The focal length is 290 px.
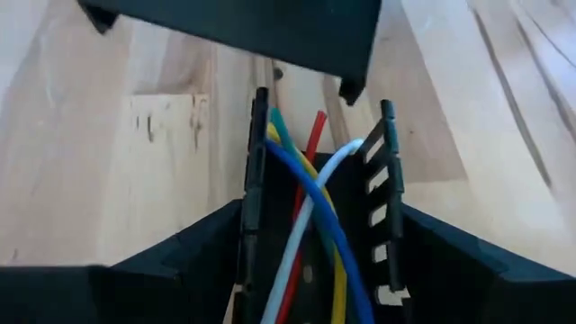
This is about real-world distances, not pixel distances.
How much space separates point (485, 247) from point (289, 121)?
10.4 centimetres

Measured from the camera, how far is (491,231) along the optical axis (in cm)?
13.5

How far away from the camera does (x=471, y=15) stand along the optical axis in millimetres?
209

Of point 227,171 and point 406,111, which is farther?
point 406,111

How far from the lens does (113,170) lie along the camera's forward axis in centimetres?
12.9

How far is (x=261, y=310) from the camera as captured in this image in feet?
0.350

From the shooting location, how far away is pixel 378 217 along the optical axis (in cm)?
12.5

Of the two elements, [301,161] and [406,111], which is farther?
[406,111]

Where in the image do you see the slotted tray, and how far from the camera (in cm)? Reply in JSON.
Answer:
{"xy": [387, 207], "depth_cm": 10.4}

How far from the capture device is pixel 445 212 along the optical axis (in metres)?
0.137

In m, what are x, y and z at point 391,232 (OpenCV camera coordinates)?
(0.033, 0.022, 0.096)

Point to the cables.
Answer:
[310,207]

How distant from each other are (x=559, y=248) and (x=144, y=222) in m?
0.188

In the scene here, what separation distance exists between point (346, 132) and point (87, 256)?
126mm

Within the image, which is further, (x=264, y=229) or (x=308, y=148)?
(x=308, y=148)

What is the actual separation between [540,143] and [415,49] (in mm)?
90

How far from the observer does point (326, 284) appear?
11.5cm

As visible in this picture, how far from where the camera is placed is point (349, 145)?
13.9 cm

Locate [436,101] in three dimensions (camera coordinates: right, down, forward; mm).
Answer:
(85, -37, 168)
